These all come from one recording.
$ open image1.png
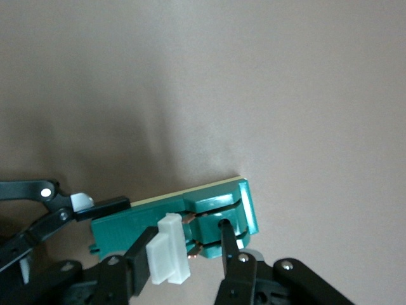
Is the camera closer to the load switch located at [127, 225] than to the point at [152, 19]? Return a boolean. true
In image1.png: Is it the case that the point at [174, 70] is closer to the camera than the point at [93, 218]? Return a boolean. false
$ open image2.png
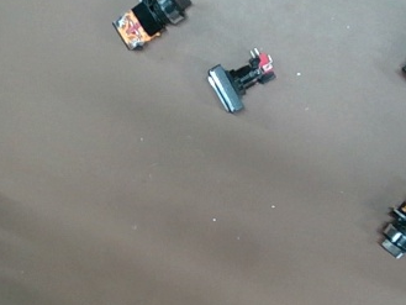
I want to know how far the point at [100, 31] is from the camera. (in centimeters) 51.4 cm
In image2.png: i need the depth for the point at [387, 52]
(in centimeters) 48.6 cm
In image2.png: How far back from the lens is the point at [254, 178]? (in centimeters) 52.7 cm
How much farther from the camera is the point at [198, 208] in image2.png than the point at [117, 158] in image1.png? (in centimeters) 34.2 cm
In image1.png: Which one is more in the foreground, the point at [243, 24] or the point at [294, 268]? the point at [294, 268]
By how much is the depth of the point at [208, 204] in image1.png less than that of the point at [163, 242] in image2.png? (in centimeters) 39.2 cm
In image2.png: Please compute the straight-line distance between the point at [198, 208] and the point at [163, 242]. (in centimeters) 6.0 cm
